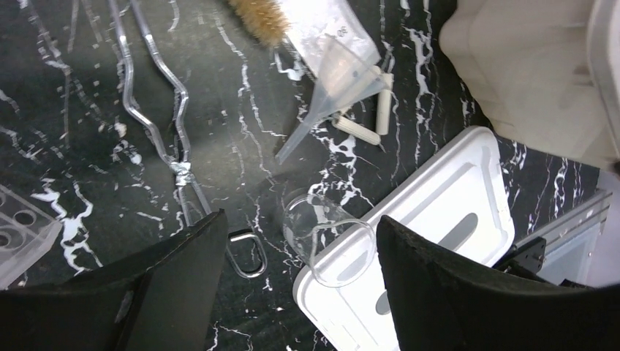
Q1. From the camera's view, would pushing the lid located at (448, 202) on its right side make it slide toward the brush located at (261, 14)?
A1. yes

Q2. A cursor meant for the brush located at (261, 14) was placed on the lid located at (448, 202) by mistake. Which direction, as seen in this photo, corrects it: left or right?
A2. left

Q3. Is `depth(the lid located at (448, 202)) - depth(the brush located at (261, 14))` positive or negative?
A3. positive

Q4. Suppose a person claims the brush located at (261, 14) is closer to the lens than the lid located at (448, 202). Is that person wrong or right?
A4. right

